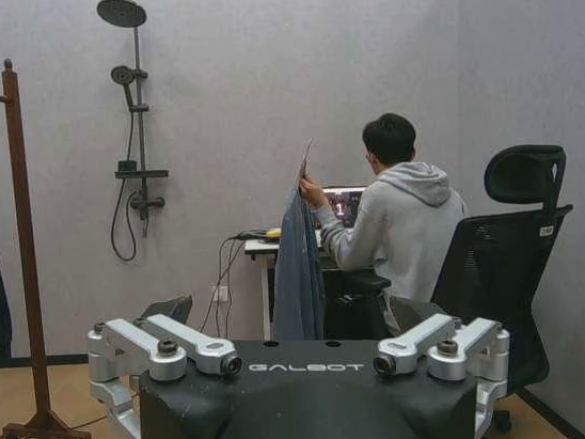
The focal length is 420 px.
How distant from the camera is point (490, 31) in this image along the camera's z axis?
6.858 feet

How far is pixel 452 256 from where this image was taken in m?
1.182

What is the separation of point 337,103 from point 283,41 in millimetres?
466

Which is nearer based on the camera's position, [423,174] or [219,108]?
[423,174]

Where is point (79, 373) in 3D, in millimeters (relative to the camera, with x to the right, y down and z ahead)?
(-1215, 878, 2333)

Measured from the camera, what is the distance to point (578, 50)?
1561mm

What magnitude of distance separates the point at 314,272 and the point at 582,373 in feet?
3.611

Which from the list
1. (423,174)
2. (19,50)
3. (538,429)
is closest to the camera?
(423,174)

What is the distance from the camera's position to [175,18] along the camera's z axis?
89.58 inches

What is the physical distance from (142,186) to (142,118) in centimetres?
39.2

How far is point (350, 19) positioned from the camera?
2348mm

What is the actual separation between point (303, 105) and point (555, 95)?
1214 millimetres

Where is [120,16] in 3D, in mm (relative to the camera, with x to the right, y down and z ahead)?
(-831, -980, 1938)

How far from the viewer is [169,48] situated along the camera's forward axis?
7.516 feet

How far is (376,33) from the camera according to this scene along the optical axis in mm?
2366

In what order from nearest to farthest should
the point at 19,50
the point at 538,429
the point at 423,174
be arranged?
the point at 423,174, the point at 538,429, the point at 19,50

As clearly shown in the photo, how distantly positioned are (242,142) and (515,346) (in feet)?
5.414

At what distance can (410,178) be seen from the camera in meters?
1.439

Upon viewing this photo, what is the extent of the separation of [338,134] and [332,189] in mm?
368

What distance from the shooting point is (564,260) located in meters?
1.694

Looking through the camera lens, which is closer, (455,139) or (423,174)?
(423,174)

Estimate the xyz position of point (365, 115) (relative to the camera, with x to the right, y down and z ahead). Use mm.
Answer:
(416, -594, 2398)

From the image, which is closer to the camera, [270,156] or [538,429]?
[538,429]
